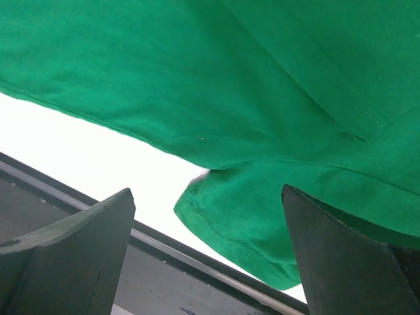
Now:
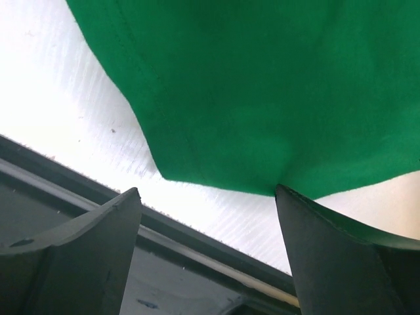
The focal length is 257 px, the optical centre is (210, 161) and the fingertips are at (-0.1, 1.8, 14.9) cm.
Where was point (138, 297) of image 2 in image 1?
[180, 305]
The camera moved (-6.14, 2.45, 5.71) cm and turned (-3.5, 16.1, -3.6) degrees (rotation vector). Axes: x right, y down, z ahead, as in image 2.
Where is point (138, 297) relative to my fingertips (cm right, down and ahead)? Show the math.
Match in image 1: (180, 305)
Lens distortion: small
Corrected for the turn = (180, 305) rotated by (3.5, -16.1, 3.6) degrees = (95, 291)
Disparity in x = 95 - 138 = -43 px
Pixels from centre = 95 - 210 = -115 px
Depth = (focal length × move right - pixels from centre × move ahead) / disparity = (257 × (-6.14) - (-115) × 5.71) / (-43) = (-1577.98 - (-656.65)) / (-43) = -921.33 / (-43) = 21.4 cm
Right of the camera ≈ -6.1 cm
Down from the camera ≈ 11.5 cm
Offset = (right, down, depth) - fingertips = (-6.1, 11.5, 21.4) - (-0.1, 1.8, 14.9) = (-6.0, 9.7, 6.5) cm
Is that point where the fingertips would close? no
